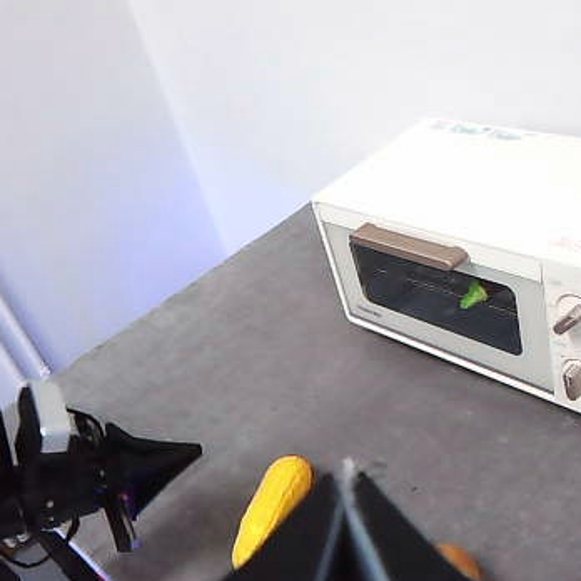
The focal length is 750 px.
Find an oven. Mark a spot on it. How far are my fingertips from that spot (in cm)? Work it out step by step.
Where the fingertips would meet: at (346, 490), depth ~ 13.4 cm
Oven: at (535, 199), depth ~ 71.2 cm
Forward = object depth - fingertip depth = 71.2 - 13.4 = 57.8 cm
Right of the fingertips ~ 17.7 cm
Down from the fingertips ~ -16.4 cm
Straight-line distance = sqrt(forward**2 + right**2 + down**2) = sqrt(57.8**2 + 17.7**2 + (-16.4)**2) = 62.6 cm
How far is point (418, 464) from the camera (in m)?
0.763
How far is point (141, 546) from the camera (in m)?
0.762
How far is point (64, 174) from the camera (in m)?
1.556
